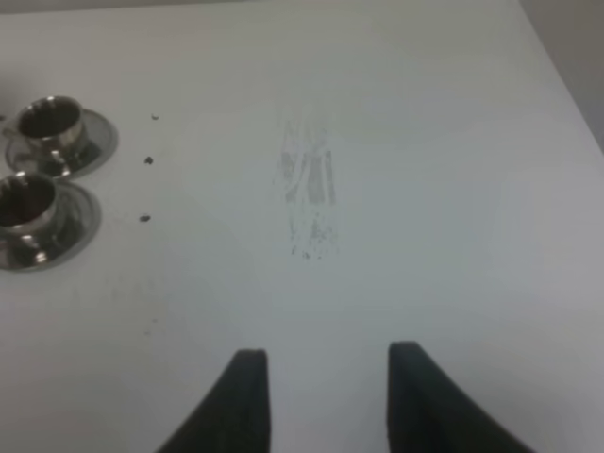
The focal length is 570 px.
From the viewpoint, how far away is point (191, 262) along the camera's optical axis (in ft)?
1.465

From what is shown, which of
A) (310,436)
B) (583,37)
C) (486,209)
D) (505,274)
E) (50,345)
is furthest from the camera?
(583,37)

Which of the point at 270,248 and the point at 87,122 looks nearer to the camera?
the point at 270,248

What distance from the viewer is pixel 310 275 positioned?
43.8cm

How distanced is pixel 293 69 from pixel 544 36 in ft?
0.932

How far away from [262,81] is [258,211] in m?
0.178

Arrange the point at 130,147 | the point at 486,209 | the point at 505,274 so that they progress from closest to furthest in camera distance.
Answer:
the point at 505,274 < the point at 486,209 < the point at 130,147

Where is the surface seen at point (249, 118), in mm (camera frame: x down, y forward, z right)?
(-109, 554, -49)

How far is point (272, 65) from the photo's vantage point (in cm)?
60.8

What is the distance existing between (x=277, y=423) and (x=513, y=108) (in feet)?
1.245

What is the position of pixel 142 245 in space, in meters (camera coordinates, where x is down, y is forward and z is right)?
(0.012, 0.457, -0.126)

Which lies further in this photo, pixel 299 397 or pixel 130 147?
pixel 130 147

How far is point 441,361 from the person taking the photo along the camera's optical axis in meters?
0.391

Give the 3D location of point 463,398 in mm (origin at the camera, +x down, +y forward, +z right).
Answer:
(26, 90, 26)

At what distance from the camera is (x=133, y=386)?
0.384m

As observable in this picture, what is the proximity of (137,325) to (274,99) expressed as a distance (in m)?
0.272

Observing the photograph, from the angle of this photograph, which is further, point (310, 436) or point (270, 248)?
point (270, 248)

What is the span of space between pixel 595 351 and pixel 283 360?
0.214 metres

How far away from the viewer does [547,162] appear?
508 mm

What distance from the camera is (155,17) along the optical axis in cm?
66.9

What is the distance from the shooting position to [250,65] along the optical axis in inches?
23.97

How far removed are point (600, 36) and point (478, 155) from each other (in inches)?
7.14

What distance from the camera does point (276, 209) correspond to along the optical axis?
0.481 m
